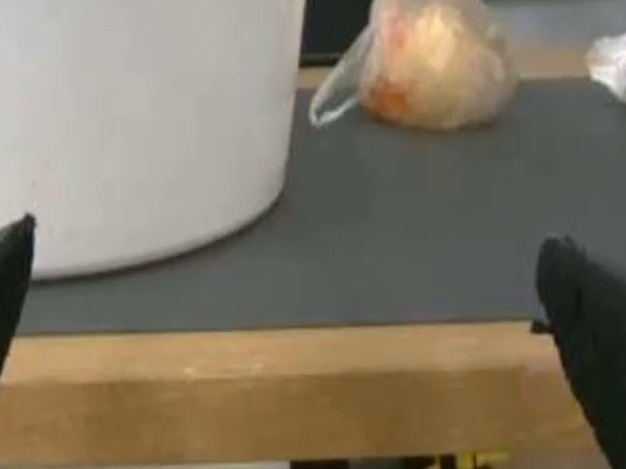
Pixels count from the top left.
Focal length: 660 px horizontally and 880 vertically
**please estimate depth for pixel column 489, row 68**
40.9 cm

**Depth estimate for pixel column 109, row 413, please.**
17.8 cm

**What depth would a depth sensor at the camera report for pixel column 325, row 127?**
42.3 cm

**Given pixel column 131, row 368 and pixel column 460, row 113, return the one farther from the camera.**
Pixel column 460, row 113

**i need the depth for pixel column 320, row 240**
25.5 cm

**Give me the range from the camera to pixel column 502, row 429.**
19.1 cm

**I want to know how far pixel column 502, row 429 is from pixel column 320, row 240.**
9.1 cm

